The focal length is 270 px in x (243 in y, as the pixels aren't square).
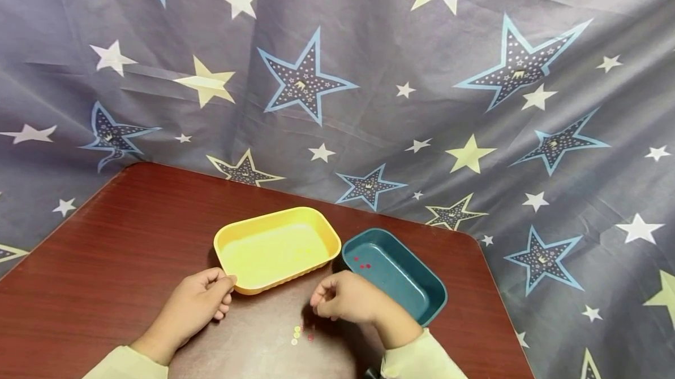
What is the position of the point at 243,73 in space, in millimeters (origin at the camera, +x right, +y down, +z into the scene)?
(-183, -253, 543)

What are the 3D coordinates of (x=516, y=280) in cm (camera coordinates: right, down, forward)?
(46.0, 25.9, 68.3)

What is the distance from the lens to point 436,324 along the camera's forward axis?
0.581 meters

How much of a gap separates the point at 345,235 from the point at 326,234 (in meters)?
0.132

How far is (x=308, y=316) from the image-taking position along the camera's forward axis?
53.7 cm

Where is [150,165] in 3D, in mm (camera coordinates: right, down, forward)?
(-475, -68, 716)

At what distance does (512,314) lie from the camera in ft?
2.196

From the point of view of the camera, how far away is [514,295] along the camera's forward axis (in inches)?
26.74

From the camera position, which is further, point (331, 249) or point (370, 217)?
point (370, 217)

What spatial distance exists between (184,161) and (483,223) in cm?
87.1

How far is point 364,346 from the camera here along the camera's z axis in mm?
579

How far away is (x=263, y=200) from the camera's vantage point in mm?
761

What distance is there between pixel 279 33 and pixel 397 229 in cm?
59.5

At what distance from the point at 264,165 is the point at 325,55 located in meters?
0.331

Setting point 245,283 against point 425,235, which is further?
point 425,235

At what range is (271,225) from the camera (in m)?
0.608

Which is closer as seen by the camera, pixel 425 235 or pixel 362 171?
pixel 362 171

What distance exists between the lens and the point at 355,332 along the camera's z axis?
572mm

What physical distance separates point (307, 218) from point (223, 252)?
18.9 centimetres

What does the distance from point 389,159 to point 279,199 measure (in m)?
0.337

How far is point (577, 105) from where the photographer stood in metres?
0.520
